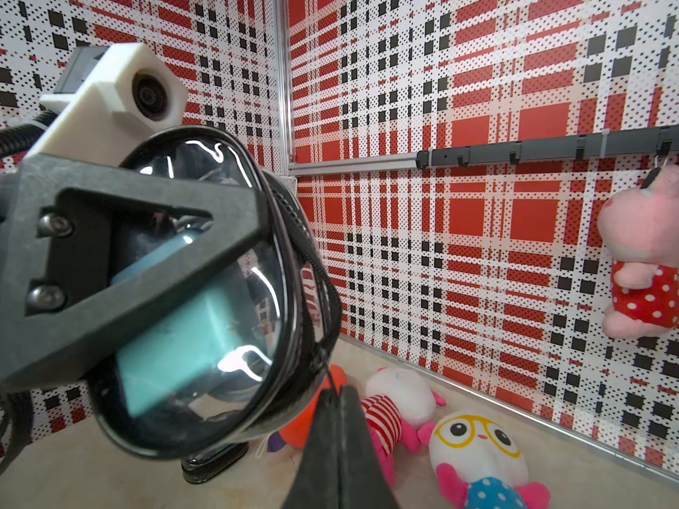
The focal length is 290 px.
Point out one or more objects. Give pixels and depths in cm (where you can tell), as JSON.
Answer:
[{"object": "glossy clear oval case", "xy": [208, 176]}, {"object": "adapter", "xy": [189, 334], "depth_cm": 8.5}]

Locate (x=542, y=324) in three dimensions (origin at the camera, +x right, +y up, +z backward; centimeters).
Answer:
(38.0, -12.3, -54.3)

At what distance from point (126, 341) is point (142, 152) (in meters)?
0.068

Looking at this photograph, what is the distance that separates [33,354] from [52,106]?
0.114 m

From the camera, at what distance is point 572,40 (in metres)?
0.429

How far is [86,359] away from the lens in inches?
3.26

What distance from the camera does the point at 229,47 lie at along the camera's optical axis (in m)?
0.721

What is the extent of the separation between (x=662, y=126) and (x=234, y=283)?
0.547m

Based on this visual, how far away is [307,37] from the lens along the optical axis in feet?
2.474

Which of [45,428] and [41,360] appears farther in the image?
[45,428]

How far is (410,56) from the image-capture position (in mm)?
590

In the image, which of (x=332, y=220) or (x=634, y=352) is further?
(x=332, y=220)

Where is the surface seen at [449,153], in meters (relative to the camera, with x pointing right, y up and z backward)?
(0.207, 0.178, -0.540)

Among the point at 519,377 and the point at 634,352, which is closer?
the point at 634,352

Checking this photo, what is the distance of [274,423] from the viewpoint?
9.1 cm

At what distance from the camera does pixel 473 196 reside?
569 millimetres

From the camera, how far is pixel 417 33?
0.573 m

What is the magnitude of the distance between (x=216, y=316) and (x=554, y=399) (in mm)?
695
